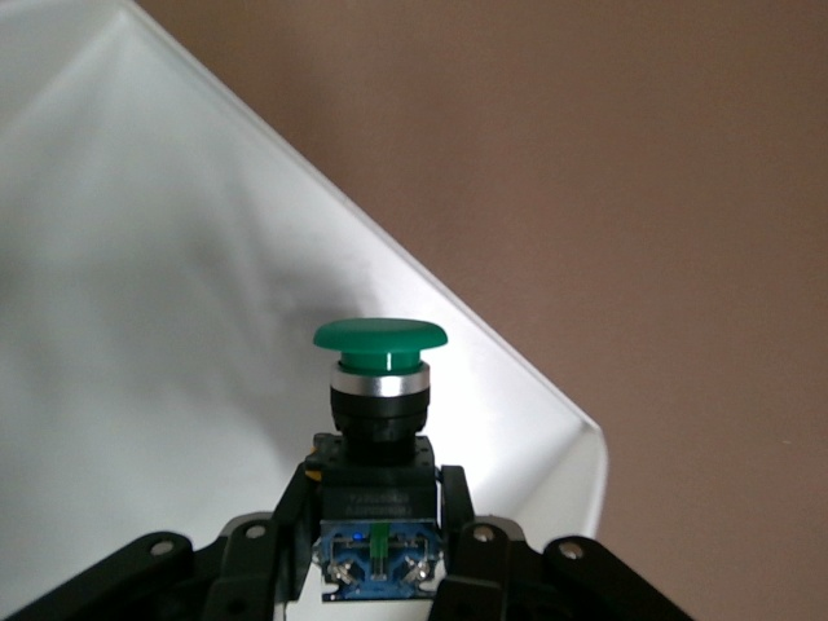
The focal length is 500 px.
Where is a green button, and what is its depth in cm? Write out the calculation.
Position in the image: (378, 346)
Endpoints: (321, 346), (434, 346)
Span in pixels = 434 - 321 = 113 px
Actual span: about 3.1 cm
Depth = focal length * actual span / span in pixels = 500 * 3.1 / 113 = 13.7 cm
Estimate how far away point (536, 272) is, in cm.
29.5
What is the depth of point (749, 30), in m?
0.31
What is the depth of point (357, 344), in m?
0.14
